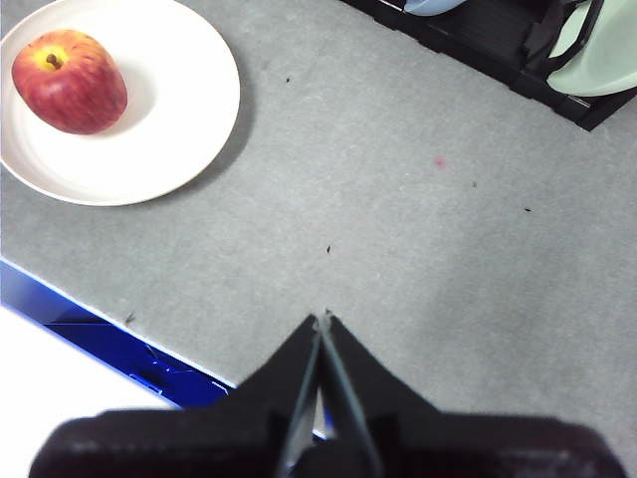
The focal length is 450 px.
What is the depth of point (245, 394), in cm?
8.3
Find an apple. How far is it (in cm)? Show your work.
Pixel: (69, 82)
Endpoints: (33, 111), (110, 55)
Apparent span = sqrt((110 - 33)^2 + (111 - 55)^2) = 95 px
Actual span: about 6.7 cm
Distance from the camera = focal length * actual span / apparent span = 450 * 6.7 / 95 = 31.7 cm
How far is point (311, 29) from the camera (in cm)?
43.4
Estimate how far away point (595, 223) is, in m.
0.415
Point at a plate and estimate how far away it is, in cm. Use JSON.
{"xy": [169, 110], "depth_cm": 39.1}
